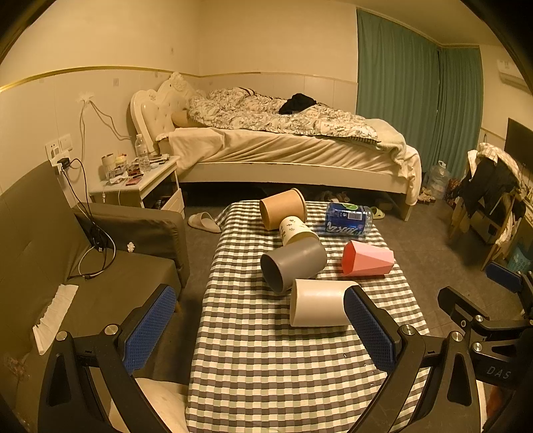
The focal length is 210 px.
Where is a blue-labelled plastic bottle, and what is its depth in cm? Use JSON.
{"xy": [348, 221], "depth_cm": 43.6}
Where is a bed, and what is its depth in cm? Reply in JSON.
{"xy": [283, 147], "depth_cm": 121.9}
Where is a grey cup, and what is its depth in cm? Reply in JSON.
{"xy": [293, 263], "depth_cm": 31.6}
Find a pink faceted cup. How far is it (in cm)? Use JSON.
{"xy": [368, 260], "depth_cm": 33.1}
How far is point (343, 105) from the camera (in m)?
2.211
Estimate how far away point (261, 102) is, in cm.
165.9
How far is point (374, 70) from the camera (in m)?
1.848
